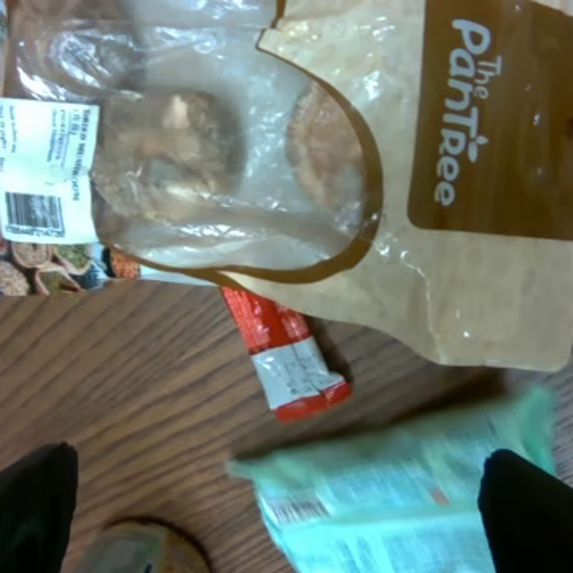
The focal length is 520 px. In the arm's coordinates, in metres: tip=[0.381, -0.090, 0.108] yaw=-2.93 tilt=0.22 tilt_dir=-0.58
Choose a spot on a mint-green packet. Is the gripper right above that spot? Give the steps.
Mint-green packet: at (370, 494)
Where the gripper would land: (324, 314)
Error right in the image: about 0.020 m
Error up in the image: about -0.075 m
Image right, in the arm's axes = (cos(yaw), sin(yaw)) = (cos(-2.93), sin(-2.93)) = (-0.978, -0.210)
Image up, in the arm's axes = (-sin(yaw), cos(yaw)) = (0.210, -0.978)
Move = error right * image right + error up * image up = 0.020 * (-0.978, -0.210) + (-0.075) * (0.210, -0.978) = (-0.035, 0.069) m
Target = tip + move = (0.381, -0.090) + (-0.035, 0.069) = (0.346, -0.021) m
Distance to move = sqrt((-0.035)^2 + 0.069^2) = 0.077 m
Lined up (within 0.02 m)? 0.077 >= 0.02, so no
